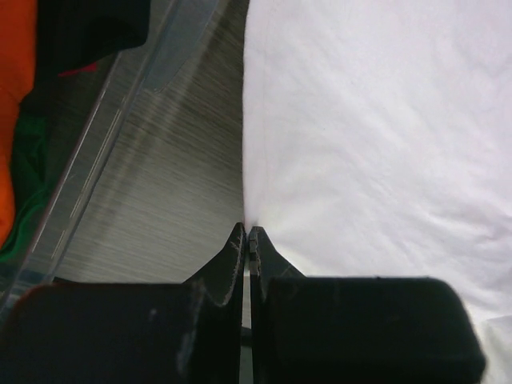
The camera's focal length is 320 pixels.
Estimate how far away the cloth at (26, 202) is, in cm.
19.6
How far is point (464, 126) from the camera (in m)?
0.316
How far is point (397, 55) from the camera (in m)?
0.276
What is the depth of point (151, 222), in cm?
25.2
